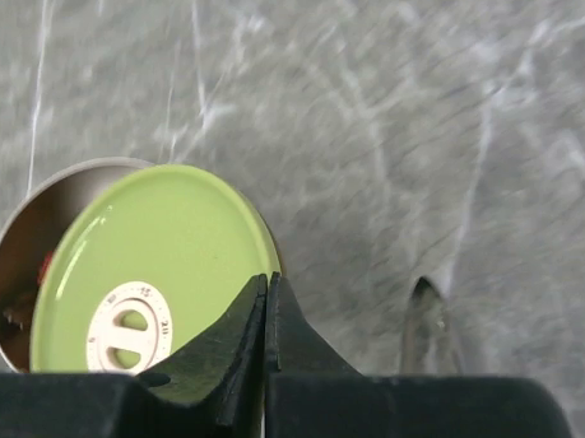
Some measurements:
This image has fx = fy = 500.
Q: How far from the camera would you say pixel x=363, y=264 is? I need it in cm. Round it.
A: 28 centimetres
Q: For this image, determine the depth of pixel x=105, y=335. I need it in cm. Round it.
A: 19 centimetres
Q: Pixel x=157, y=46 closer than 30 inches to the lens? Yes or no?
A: yes
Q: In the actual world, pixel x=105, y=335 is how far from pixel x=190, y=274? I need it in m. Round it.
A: 0.04 metres
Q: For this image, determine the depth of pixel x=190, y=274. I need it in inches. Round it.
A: 7 inches
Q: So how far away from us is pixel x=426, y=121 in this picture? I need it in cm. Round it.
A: 30 centimetres
